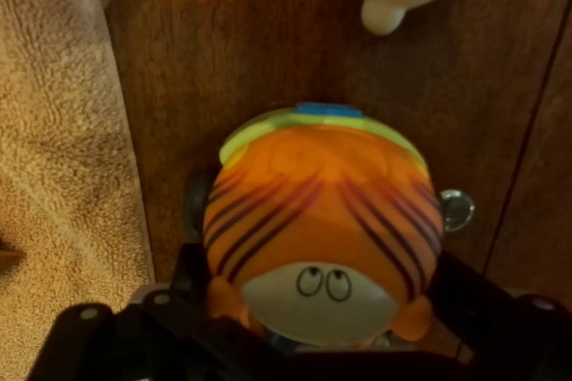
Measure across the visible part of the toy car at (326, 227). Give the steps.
True size ≈ 7.3 cm
Opposite edges: (205, 210), (440, 243)
Size in pixels = √((440 - 205)² + (243 - 210)²) = 237 px
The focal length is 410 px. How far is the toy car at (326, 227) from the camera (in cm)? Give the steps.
Depth = focal length × true size / size in pixels = 410 × 7.3 / 237 = 12.6 cm
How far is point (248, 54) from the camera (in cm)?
15.3
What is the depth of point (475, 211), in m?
0.171
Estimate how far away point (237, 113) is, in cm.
16.2
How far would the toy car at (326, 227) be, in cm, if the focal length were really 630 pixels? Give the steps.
Depth = focal length × true size / size in pixels = 630 × 7.3 / 237 = 19.4 cm
